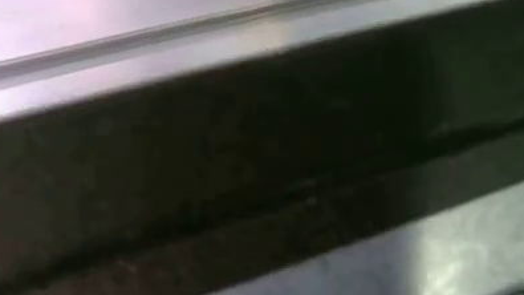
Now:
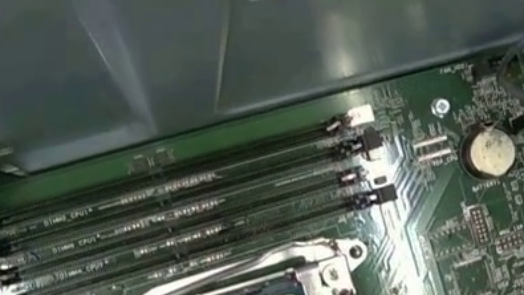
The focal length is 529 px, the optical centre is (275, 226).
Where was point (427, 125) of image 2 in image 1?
hidden
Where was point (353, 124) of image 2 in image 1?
hidden
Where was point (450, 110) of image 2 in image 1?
hidden
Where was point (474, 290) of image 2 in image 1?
out of view
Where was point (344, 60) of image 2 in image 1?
hidden
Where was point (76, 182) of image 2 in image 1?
out of view
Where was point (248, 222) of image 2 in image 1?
out of view
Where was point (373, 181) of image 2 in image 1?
out of view
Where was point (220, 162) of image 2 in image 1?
out of view
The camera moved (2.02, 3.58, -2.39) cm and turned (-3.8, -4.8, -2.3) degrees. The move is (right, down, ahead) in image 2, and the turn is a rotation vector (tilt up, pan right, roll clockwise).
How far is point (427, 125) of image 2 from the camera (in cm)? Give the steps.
Match in image 1: hidden, so can't triangulate
Depth by eye ≈ 21.6 cm
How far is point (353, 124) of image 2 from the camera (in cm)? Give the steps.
Match in image 1: hidden, so can't triangulate
Depth by eye ≈ 19.6 cm
